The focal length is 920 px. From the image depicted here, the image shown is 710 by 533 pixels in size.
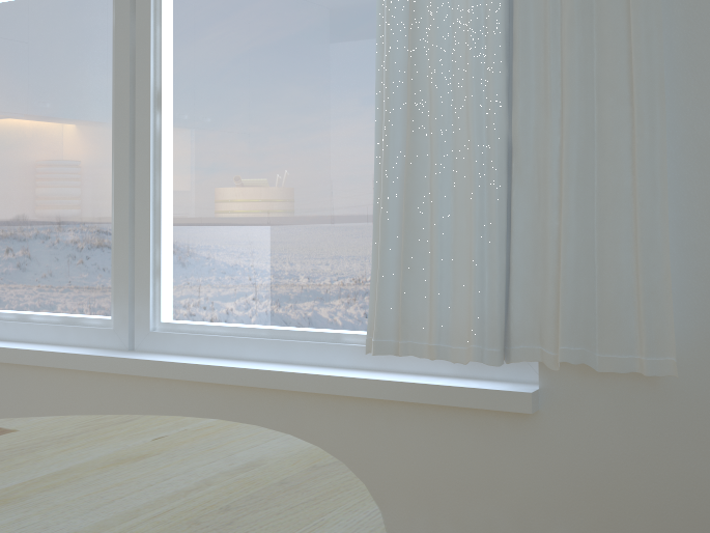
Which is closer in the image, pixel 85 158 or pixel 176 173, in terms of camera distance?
pixel 176 173

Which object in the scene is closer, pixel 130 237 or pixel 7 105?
pixel 130 237

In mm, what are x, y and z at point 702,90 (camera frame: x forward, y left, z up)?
(1960, -770, 387)

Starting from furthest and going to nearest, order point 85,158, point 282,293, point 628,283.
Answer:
point 85,158
point 282,293
point 628,283

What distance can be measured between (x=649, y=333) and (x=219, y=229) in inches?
53.6

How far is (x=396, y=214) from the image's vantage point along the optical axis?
2.29 metres

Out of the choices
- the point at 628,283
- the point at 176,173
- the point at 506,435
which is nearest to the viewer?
the point at 628,283

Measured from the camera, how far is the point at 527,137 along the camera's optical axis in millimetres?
2094

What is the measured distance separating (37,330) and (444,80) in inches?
68.5

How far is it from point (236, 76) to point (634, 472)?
5.15ft

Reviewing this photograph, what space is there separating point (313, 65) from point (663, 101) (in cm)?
105

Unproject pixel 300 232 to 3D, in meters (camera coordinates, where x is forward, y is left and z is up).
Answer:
(2.65, 0.16, 0.10)

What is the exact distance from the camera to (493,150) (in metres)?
2.10

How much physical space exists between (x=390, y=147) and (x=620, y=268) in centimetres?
64

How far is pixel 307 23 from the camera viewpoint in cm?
260

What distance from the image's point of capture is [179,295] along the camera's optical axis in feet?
9.51

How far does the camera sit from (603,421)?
213 cm

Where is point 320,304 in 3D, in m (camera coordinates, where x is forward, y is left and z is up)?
(2.63, 0.09, -0.10)

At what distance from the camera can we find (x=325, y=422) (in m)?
2.53

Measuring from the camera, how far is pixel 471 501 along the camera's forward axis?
232cm

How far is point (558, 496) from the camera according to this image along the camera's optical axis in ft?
7.21

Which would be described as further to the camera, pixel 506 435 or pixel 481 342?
pixel 506 435

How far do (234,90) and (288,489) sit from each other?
6.73ft
